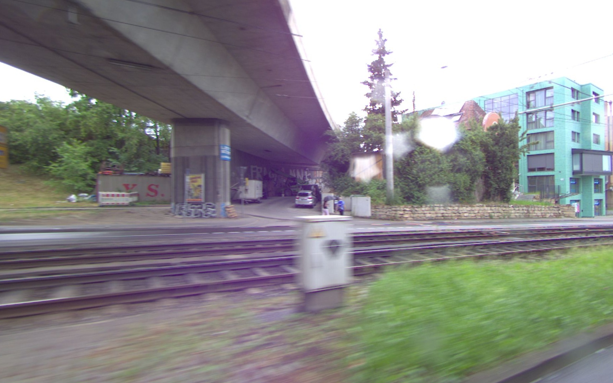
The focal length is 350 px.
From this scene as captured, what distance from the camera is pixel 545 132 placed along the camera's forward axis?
48.8 meters

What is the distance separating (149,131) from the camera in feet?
126

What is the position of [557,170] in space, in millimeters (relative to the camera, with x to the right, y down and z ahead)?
(33478, -2640, 47239)

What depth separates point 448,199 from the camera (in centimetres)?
3155

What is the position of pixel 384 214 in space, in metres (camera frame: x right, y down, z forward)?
(6.19, 1.73, 27.77)

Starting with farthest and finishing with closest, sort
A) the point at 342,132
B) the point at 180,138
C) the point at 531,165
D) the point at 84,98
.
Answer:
the point at 531,165, the point at 84,98, the point at 342,132, the point at 180,138

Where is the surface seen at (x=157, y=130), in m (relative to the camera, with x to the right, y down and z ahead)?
(-16.36, -6.40, 37.95)

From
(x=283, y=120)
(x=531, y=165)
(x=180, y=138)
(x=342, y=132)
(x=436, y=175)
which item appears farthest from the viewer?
(x=531, y=165)

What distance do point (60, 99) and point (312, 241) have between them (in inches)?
1813

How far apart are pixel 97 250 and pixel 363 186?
87.0ft

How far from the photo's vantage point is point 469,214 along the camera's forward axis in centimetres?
3141

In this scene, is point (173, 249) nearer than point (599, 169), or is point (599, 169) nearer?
point (173, 249)

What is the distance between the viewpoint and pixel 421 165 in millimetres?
29210

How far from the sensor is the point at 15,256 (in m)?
7.85

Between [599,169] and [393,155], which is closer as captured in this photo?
[393,155]

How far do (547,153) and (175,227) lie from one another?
165ft

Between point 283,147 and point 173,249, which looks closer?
point 173,249

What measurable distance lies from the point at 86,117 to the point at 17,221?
81.7 ft

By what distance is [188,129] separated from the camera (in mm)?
23536

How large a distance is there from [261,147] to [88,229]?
1080 inches

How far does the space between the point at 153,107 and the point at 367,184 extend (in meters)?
17.8

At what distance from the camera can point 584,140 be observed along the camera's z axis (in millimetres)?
50282

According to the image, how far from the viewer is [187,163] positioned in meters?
23.5
